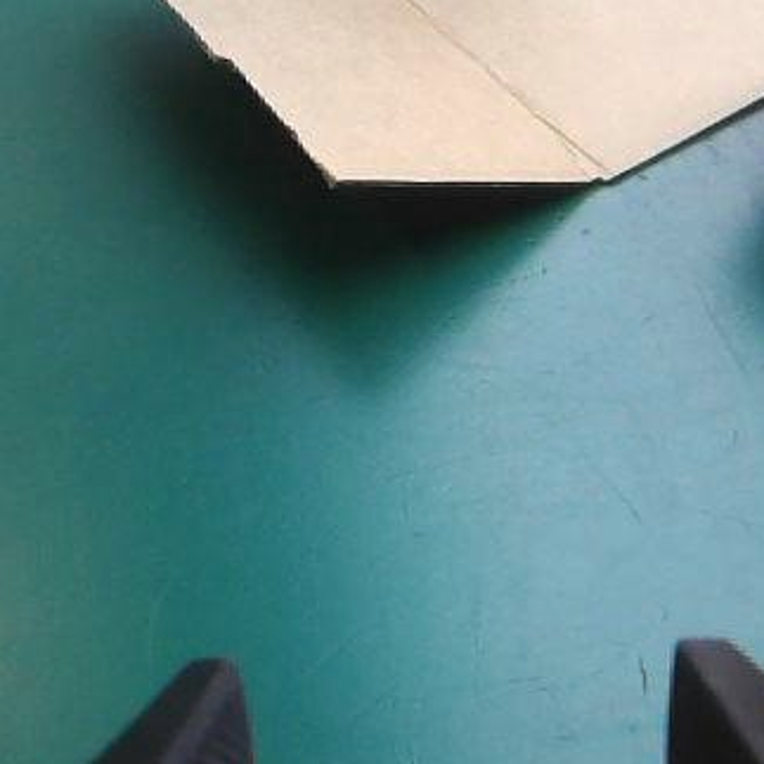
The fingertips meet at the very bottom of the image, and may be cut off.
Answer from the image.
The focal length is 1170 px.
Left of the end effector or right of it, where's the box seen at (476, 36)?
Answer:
Right
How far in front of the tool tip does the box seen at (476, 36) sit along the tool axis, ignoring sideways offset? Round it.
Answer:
About 13 in
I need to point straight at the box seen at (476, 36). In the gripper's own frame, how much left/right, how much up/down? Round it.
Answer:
Right by 1 in; up by 2 in
